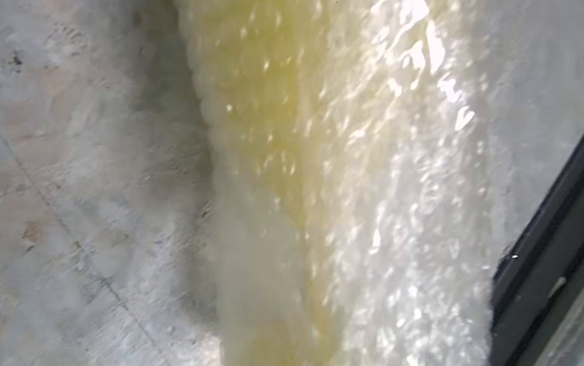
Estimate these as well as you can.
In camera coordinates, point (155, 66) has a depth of 177 millimeters.
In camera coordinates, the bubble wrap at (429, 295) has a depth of 137 millimeters.
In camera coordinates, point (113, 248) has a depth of 177 millimeters.
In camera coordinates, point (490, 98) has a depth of 249 millimeters.
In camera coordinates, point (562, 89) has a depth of 268 millimeters.
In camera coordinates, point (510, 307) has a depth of 272 millimeters.
